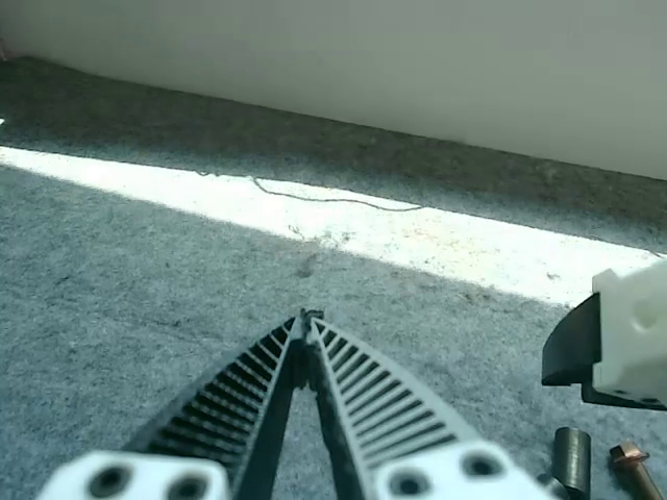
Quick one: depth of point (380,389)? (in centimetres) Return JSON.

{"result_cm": 9.8}

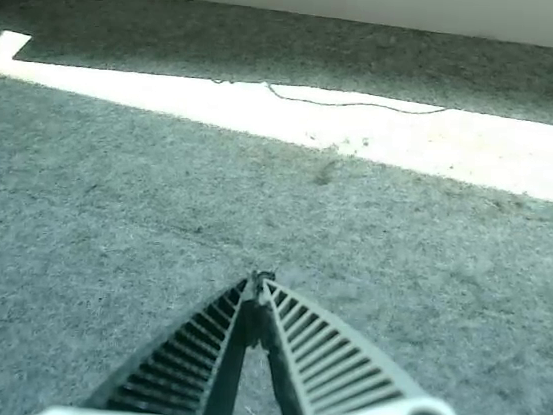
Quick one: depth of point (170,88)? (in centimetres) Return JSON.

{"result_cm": 39.6}

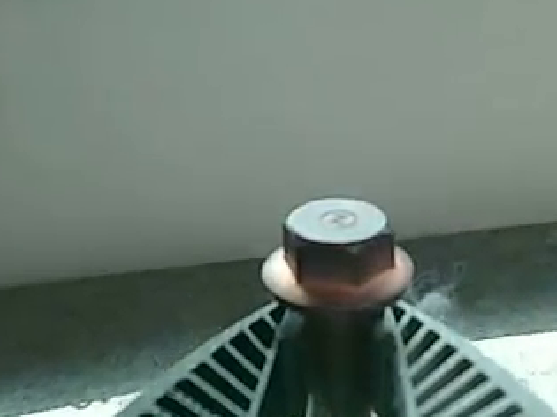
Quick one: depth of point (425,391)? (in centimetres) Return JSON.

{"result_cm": 10.3}

